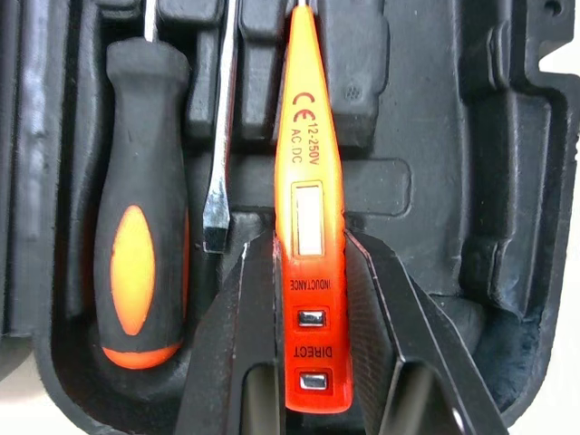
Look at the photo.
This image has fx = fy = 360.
Question: What width must the gripper clear to close on the black-and-orange screwdriver handle near column 140, row 236?
Answer: 2.3 cm

Question: How long do you think the black-and-orange screwdriver handle near column 140, row 236 is?
Answer: 9.0 cm

Question: How far is it from the slim orange voltage tester pen near column 306, row 136 over to the black-and-orange screwdriver handle near column 140, row 236?
Answer: 5.2 cm

Question: What's the camera's distance to the slim orange voltage tester pen near column 306, row 136?
Answer: 9.5 cm

